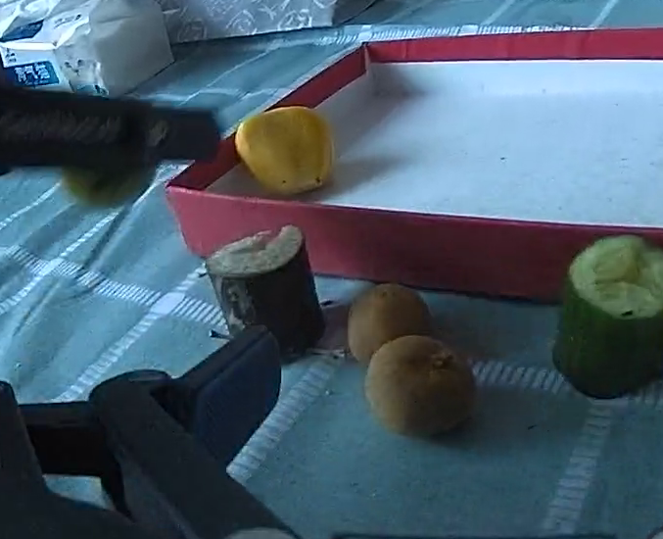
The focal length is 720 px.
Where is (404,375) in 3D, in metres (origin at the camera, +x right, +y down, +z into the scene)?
(0.019, 0.029, 0.197)

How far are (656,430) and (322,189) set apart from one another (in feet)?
0.672

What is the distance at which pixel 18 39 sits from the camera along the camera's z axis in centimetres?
58.8

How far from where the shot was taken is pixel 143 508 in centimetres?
7.8

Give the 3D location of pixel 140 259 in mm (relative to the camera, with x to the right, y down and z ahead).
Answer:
(-90, -3, 338)

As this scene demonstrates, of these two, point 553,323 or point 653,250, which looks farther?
point 553,323

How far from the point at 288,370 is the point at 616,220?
0.136m

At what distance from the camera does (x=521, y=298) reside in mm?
242

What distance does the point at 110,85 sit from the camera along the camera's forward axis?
571 mm

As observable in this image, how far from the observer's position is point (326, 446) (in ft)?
0.698

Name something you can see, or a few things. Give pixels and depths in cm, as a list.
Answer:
- cut cucumber (616, 317): 17.9 cm
- tray (501, 248): 22.9 cm

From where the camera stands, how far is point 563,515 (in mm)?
170

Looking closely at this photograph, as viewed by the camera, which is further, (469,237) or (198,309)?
(198,309)

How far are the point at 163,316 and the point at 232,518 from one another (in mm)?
233

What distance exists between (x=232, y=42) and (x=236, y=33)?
2.6 centimetres

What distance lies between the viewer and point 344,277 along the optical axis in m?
0.282

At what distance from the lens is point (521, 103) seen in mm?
370

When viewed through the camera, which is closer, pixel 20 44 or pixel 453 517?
pixel 453 517
